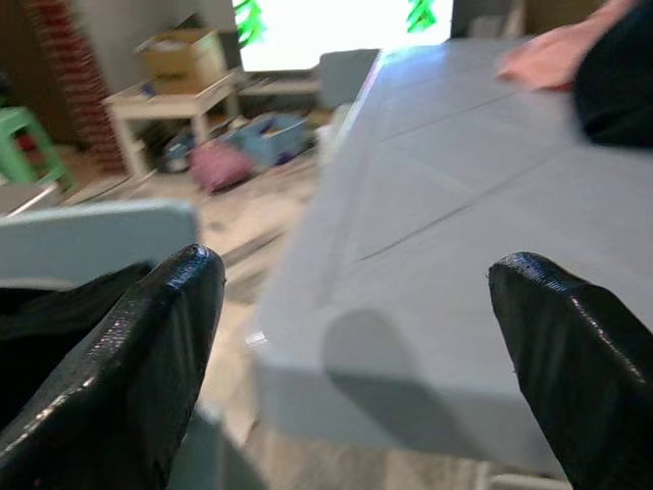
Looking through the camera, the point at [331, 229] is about 23 centimeters away.
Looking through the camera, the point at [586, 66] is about 35 centimeters away.
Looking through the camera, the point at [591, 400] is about 7 centimeters away.
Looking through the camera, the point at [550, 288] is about 8 centimeters away.
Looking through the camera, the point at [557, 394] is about 8 centimeters away.
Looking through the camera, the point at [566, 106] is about 40 centimeters away.
